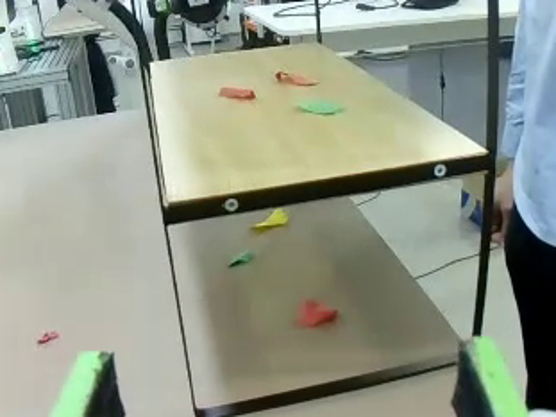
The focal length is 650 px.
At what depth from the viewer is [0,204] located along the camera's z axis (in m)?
0.79

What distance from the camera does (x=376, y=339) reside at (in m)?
0.49

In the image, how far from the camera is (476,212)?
2395 millimetres

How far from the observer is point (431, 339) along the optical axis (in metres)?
0.48

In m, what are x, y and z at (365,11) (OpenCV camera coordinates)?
(0.277, -0.608, 1.933)

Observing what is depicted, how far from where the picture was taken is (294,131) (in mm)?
451

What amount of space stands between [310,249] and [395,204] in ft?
6.80

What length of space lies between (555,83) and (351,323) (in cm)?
32.2

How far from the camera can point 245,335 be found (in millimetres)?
506

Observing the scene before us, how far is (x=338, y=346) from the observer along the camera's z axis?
48.7 cm

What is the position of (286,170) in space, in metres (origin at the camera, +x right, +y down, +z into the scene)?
(0.005, -0.022, 0.386)

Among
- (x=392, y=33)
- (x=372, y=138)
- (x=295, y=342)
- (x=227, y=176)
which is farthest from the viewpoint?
(x=392, y=33)

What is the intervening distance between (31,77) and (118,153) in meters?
1.53

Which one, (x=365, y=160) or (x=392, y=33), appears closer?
(x=365, y=160)

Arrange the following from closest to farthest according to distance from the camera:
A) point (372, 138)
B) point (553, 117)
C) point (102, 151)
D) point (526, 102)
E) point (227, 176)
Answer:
1. point (227, 176)
2. point (372, 138)
3. point (553, 117)
4. point (526, 102)
5. point (102, 151)

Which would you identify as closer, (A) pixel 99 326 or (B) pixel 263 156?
(B) pixel 263 156

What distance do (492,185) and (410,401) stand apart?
0.510ft

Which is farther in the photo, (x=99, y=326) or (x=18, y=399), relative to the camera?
(x=99, y=326)

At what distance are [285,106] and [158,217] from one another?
27.1 centimetres

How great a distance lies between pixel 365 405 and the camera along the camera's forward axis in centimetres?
42.4

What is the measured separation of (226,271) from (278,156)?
219 millimetres

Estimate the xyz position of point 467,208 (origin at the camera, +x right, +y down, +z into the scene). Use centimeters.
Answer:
(75.0, 0.6, 248.5)

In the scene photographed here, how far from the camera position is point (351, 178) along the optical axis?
0.37m
